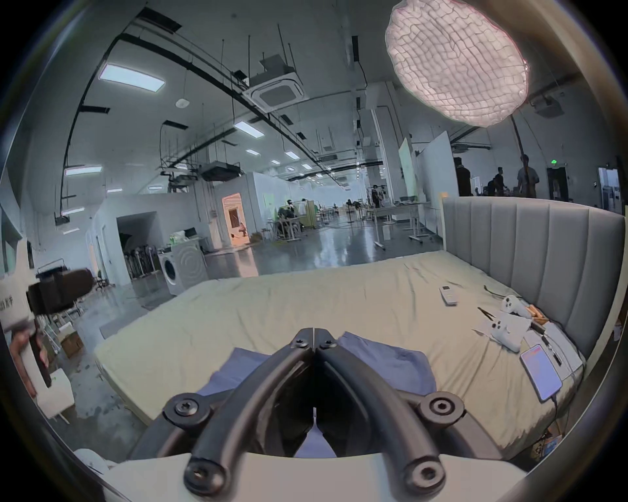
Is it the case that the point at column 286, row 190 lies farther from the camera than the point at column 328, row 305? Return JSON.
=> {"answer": true}
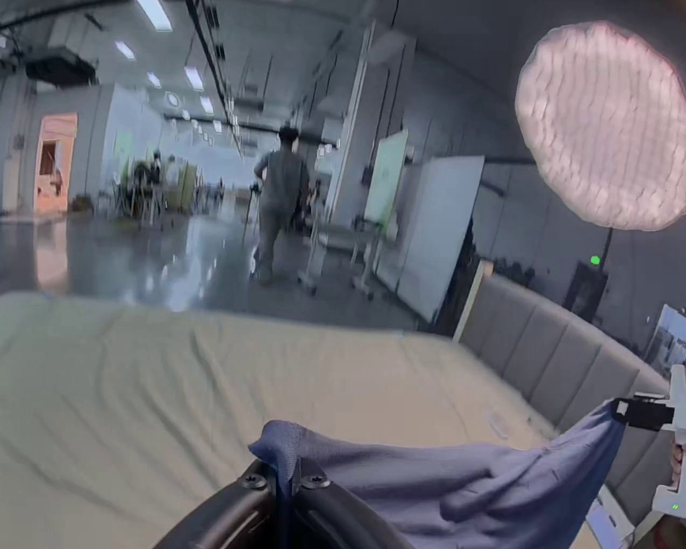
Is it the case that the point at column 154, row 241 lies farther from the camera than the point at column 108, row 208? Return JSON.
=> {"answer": false}
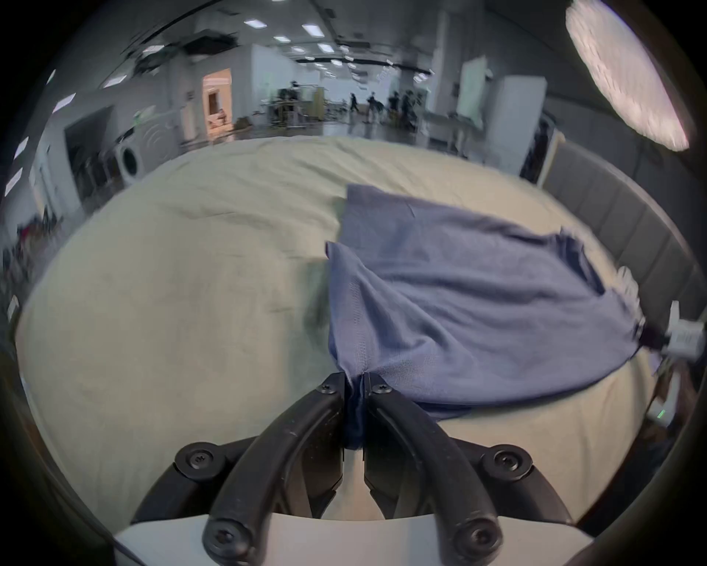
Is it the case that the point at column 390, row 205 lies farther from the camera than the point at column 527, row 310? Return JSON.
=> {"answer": true}
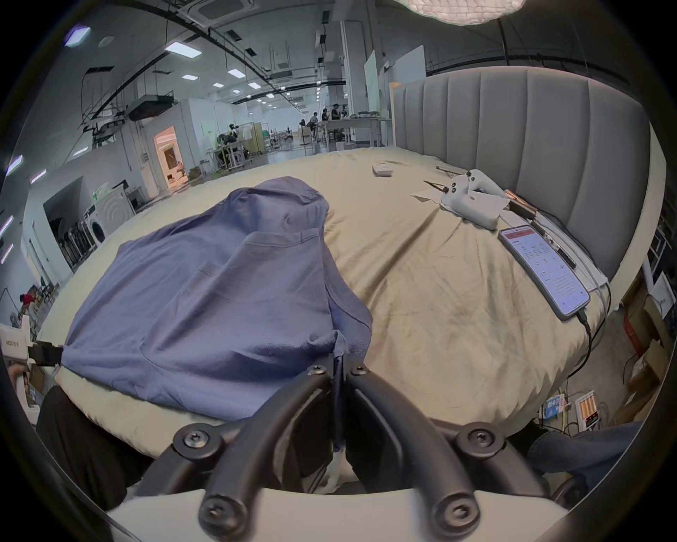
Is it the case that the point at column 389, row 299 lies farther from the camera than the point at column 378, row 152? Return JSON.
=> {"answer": false}
